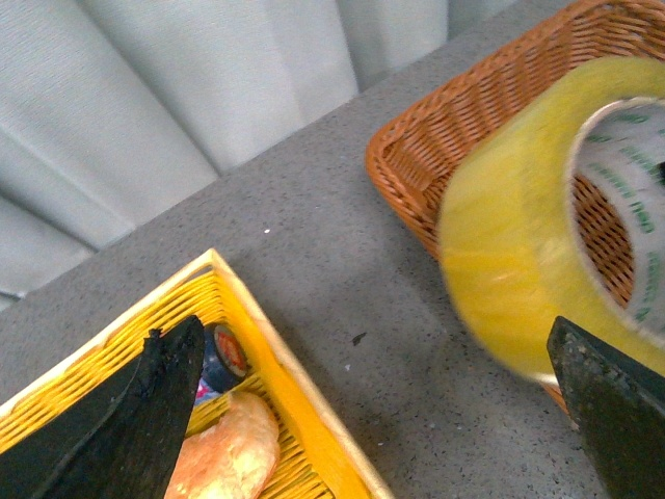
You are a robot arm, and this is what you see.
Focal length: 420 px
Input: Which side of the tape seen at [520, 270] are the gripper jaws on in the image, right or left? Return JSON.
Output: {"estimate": "left"}
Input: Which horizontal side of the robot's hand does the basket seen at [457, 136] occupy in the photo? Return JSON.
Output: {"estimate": "right"}
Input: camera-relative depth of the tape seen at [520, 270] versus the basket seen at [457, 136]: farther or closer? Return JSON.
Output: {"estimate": "closer"}
